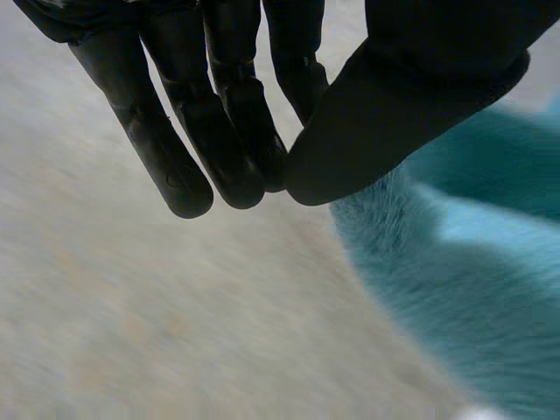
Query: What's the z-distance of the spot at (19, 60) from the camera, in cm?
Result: 69.6
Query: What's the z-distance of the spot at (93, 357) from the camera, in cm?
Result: 54.0
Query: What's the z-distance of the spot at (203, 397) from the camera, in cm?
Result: 54.1
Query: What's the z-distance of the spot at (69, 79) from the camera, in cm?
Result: 69.4
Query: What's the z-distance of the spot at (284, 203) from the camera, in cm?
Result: 66.1
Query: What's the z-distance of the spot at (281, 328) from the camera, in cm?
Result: 58.8
